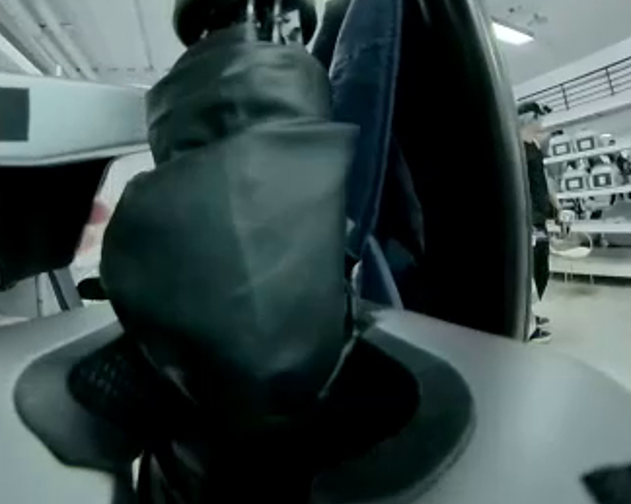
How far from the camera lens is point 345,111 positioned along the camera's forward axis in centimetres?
11.7

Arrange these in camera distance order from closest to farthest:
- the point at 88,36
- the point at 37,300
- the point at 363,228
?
the point at 363,228 < the point at 37,300 < the point at 88,36

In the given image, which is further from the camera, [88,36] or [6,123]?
[88,36]

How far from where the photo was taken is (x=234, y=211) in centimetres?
6.4

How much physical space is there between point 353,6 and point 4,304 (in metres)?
2.098

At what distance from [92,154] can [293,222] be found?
0.078m

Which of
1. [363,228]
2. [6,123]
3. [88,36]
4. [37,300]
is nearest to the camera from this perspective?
[6,123]

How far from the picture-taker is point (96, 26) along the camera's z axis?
5.207 feet

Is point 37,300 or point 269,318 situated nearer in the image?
point 269,318

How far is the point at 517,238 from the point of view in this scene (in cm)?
10.7

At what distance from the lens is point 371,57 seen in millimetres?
107

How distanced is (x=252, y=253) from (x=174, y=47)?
10.806 ft

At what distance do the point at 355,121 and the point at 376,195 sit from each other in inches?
1.27

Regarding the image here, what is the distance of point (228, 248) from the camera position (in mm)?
65

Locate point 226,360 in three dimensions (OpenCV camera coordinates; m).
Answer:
(-0.021, 0.028, 0.073)

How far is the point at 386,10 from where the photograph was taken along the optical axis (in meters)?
0.101

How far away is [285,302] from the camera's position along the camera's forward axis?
74 mm

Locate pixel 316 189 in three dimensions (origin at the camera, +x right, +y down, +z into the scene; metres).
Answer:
(0.000, -0.015, 0.074)

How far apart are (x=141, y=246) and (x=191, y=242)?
0.014 m

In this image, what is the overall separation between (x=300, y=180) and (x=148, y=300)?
4.9 cm

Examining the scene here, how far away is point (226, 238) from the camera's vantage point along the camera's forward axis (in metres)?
0.065

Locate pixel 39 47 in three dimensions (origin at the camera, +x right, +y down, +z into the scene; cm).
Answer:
(-208.0, -141.4, 122.3)

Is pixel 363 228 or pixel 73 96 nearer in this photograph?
pixel 73 96
